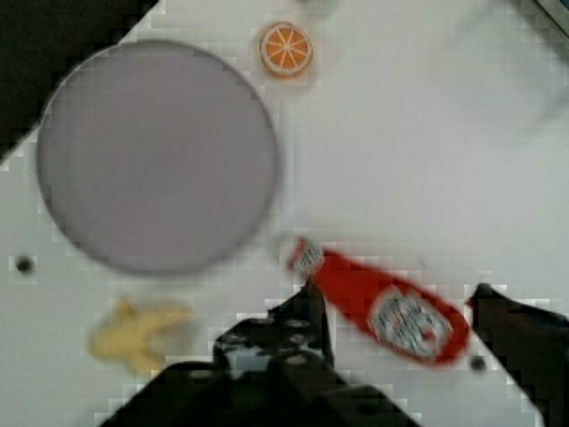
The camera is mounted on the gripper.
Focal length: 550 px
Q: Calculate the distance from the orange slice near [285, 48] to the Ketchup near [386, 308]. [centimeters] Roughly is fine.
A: 28
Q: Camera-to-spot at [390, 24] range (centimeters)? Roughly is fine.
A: 57
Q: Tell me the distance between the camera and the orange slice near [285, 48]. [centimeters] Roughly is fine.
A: 57
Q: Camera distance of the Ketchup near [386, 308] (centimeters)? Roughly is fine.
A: 52
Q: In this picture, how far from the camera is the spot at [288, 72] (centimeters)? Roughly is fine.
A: 57
